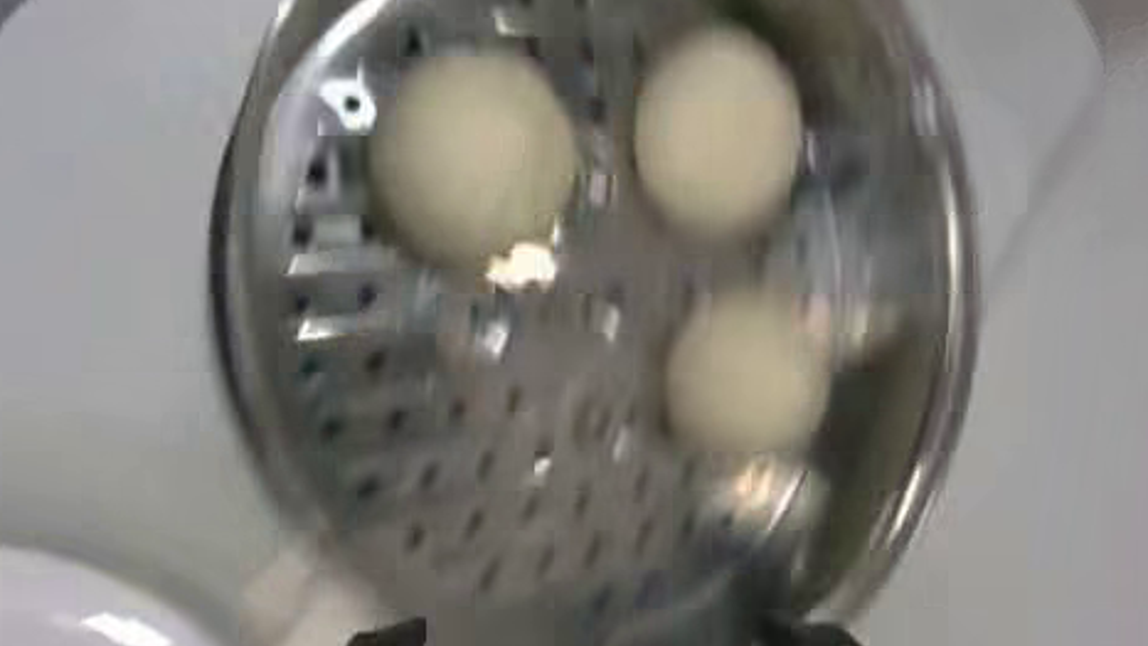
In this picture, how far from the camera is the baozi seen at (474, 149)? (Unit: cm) 27.1
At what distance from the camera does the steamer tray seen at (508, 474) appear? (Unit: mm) 330
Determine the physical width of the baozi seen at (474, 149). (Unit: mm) 73
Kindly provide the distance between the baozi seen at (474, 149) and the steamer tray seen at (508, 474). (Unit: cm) 12.6
